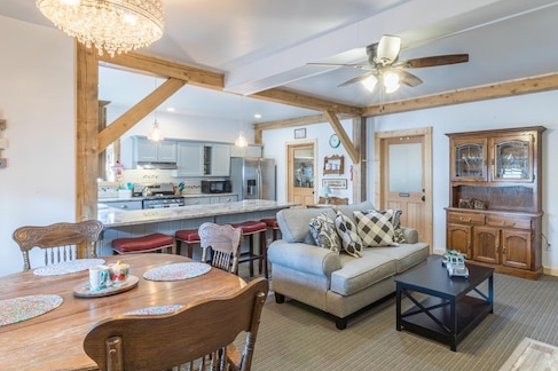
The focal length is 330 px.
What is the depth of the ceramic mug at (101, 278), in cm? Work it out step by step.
Edges: (98, 265), (98, 290)
Actual size ≈ 12.7 cm
Apparent size = 290 - 265 = 25 px
Depth = focal length * actual size / apparent size = 330 * 12.7 / 25 = 167.6 cm
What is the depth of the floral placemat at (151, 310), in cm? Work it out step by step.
Edges: (125, 314), (184, 307)
Actual size ≈ 25.3 cm
Apparent size = sqrt((184 - 125)^2 + (314 - 307)^2) = 59 px
Depth = focal length * actual size / apparent size = 330 * 25.3 / 59 = 141.5 cm
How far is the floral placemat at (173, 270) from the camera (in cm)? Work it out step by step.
Edges: (142, 275), (211, 268)
Actual size ≈ 41.7 cm
Apparent size = sqrt((211 - 142)^2 + (275 - 268)^2) = 69 px
Depth = focal length * actual size / apparent size = 330 * 41.7 / 69 = 199.4 cm
